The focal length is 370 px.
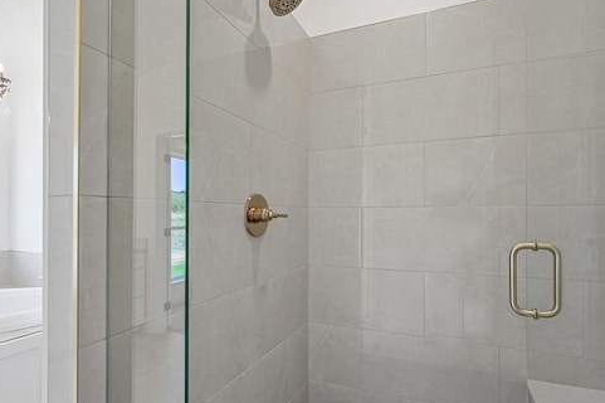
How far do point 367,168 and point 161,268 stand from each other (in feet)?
3.83

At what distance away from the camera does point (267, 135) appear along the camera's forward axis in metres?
1.32

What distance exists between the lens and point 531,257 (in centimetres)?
119

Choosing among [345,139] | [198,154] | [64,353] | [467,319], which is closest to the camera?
[64,353]

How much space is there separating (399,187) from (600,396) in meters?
0.93

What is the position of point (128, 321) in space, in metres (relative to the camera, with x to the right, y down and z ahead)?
(-0.27, 0.19, 0.57)

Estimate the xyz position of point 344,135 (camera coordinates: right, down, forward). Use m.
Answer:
(0.19, -0.29, 1.63)

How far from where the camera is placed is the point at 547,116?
1.18m

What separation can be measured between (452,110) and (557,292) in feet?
2.47

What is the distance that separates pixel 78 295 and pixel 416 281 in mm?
1229

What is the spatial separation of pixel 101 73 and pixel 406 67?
1.25 meters

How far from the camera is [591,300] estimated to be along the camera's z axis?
1060mm

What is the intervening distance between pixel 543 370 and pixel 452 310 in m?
0.34

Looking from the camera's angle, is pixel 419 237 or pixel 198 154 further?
pixel 419 237

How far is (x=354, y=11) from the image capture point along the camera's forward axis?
5.36 feet

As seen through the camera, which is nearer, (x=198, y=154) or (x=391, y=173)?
(x=198, y=154)

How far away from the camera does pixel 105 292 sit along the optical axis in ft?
1.91

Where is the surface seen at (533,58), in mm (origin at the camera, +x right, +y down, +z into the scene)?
(779, -477, 1220)

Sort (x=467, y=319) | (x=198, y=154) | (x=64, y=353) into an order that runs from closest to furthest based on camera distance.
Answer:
1. (x=64, y=353)
2. (x=198, y=154)
3. (x=467, y=319)

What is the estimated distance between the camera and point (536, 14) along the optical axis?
1.21m

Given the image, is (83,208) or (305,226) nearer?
(83,208)

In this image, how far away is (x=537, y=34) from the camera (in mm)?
1208

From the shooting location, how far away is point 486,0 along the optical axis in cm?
141
